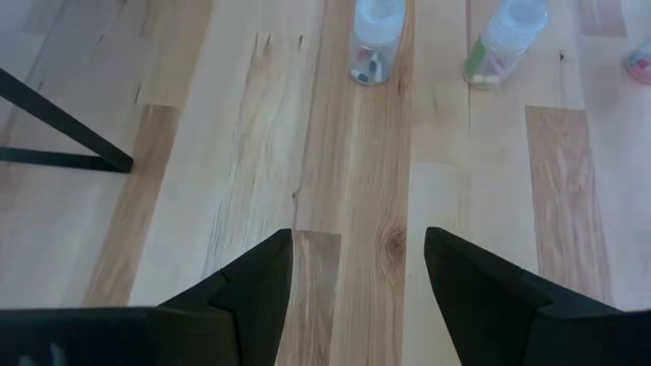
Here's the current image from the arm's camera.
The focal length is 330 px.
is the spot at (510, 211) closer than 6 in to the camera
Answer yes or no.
No.
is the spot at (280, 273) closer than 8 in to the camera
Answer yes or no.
Yes.
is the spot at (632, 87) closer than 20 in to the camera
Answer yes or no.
Yes.
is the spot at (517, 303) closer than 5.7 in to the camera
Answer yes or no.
Yes.
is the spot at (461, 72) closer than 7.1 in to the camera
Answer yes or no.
No.
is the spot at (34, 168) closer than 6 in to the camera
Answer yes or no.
No.
